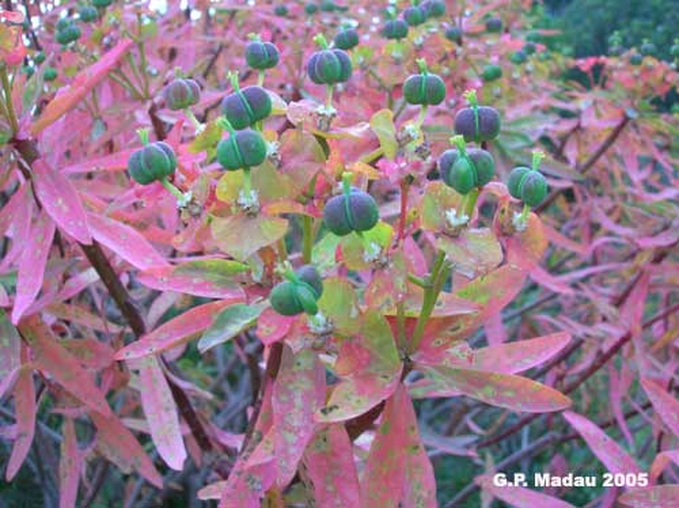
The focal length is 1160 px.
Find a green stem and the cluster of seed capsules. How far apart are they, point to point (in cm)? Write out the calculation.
Green stem: pixel (431, 298), depth ~ 13.6 cm
Cluster of seed capsules: pixel (352, 197), depth ~ 12.7 cm
Difference across the image ~ 1.5 cm
Depth difference = 13.6 - 12.7 = 0.9 cm
Distance = sqrt(difference across the image**2 + depth difference**2) = sqrt(1.5**2 + 0.9**2) = 1.7 cm
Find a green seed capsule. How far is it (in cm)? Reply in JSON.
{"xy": [351, 212], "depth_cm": 12.7}
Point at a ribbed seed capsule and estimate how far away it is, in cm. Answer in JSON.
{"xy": [152, 163], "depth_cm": 13.8}
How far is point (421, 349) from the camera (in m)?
0.14
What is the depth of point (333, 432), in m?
0.14
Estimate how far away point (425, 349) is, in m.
0.14
